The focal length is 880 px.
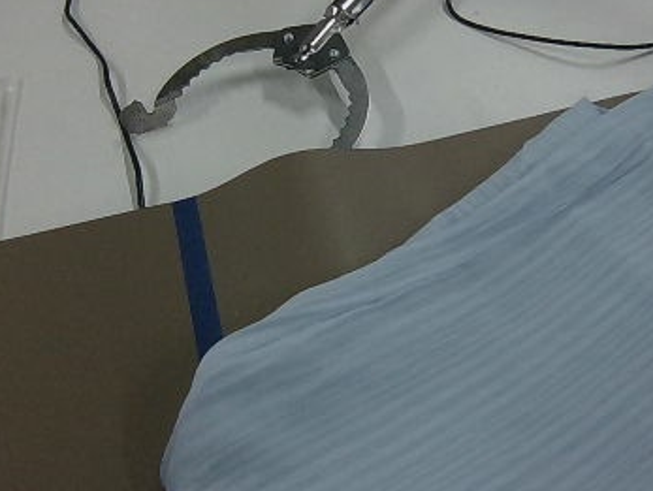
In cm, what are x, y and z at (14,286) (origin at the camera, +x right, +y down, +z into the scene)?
(-11.9, 1.5, 34.9)

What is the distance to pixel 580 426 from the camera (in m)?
0.288

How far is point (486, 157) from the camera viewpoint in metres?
0.372

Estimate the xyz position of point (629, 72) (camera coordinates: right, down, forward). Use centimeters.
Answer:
(19.8, -11.3, 55.5)

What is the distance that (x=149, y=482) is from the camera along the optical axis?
29.3cm

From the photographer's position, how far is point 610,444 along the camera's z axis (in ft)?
0.928

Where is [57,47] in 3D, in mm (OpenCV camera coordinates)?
(-186, -138, 619)

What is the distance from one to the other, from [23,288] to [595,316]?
21.6cm

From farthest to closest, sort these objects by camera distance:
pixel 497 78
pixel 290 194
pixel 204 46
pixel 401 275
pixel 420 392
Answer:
pixel 204 46 > pixel 497 78 > pixel 290 194 > pixel 401 275 > pixel 420 392

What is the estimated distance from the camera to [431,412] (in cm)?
29.7

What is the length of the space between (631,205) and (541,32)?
0.277 metres

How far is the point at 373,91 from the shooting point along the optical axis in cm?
56.3

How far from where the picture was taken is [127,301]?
339mm

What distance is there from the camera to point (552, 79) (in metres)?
0.557

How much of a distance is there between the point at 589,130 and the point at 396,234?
0.303ft

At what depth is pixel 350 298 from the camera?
0.311 meters

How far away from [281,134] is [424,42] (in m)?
0.127

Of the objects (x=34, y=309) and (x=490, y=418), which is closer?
(x=490, y=418)

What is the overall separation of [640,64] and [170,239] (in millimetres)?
356

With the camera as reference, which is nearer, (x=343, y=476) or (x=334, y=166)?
(x=343, y=476)

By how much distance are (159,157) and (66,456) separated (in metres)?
0.269

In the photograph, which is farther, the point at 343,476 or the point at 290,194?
the point at 290,194

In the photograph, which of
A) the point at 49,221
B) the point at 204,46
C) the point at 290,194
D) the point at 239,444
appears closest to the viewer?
the point at 239,444
